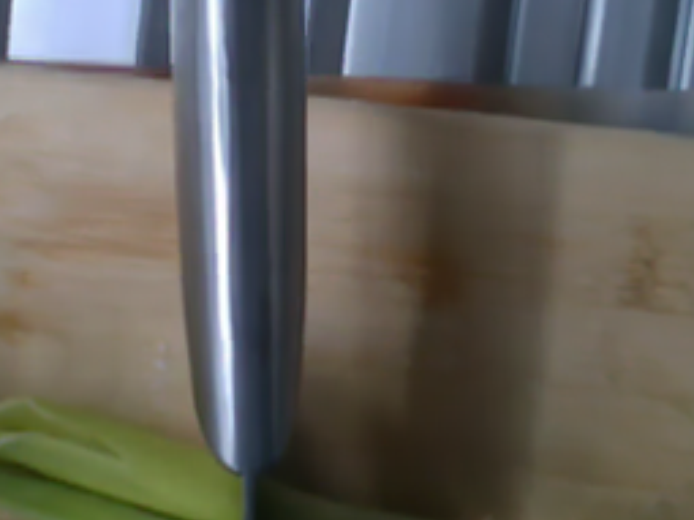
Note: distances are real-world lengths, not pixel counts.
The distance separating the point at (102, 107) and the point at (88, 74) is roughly 0.3 inches.
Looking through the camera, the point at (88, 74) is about 10.7 inches away.
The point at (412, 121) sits 10.8 inches from the camera.
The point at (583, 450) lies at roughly 11.2 inches from the camera.
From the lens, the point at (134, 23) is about 11.3 inches away.
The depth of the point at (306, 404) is 11.0 inches.
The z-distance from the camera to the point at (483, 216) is 10.9 inches.
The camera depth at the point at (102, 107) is 10.6 inches.
